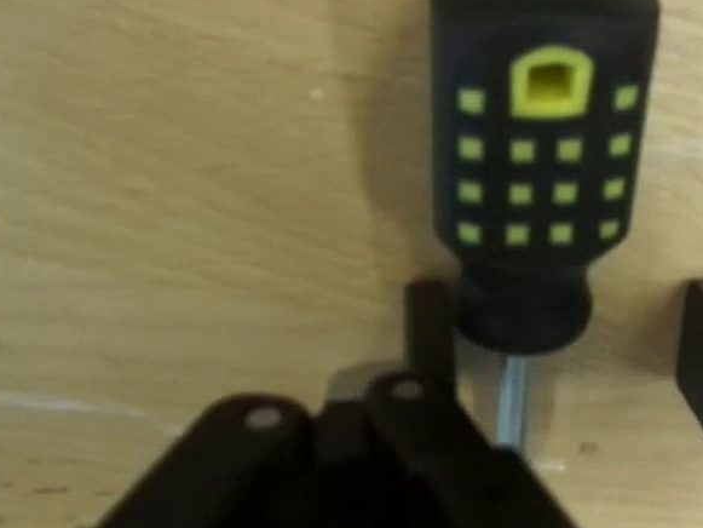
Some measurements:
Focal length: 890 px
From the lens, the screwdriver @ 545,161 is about 12.6 cm away.
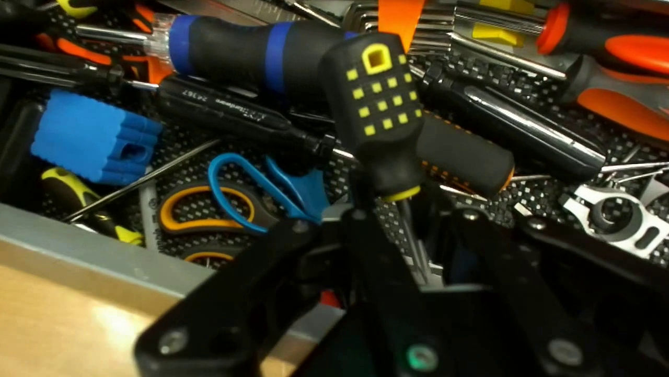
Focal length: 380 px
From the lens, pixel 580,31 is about 20.5 cm away.
